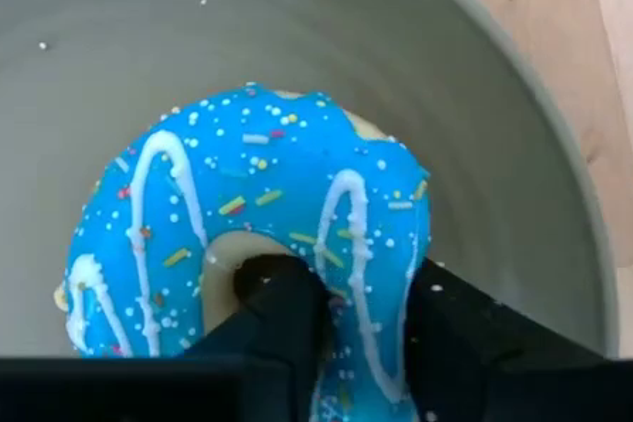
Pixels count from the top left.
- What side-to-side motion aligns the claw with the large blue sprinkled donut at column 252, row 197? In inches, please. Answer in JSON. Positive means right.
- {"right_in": -0.8}
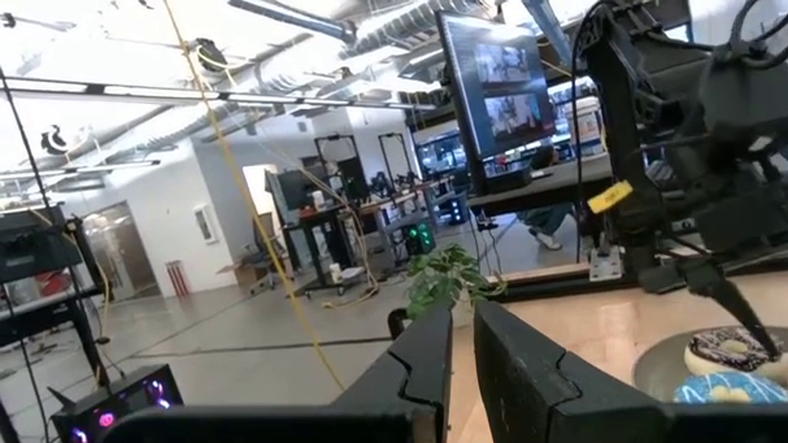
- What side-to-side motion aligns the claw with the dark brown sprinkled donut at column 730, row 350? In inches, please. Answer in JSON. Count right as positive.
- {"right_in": 11.0}
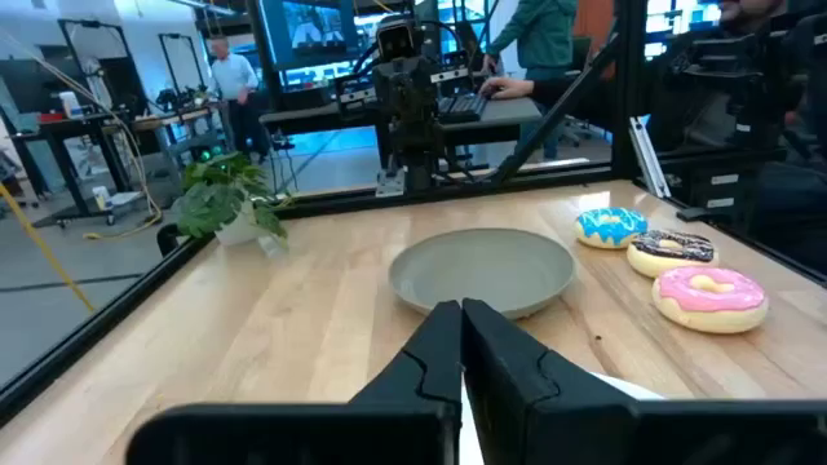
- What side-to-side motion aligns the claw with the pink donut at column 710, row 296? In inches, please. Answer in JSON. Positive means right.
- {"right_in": 9.4}
